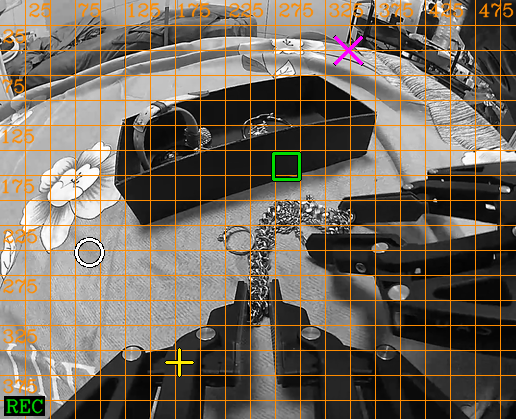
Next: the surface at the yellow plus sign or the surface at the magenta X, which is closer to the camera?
the surface at the yellow plus sign

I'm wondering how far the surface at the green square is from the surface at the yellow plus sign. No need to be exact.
141 mm

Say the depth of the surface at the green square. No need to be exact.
170 mm

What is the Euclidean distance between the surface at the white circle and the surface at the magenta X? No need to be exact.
522 mm

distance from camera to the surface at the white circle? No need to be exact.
139 mm

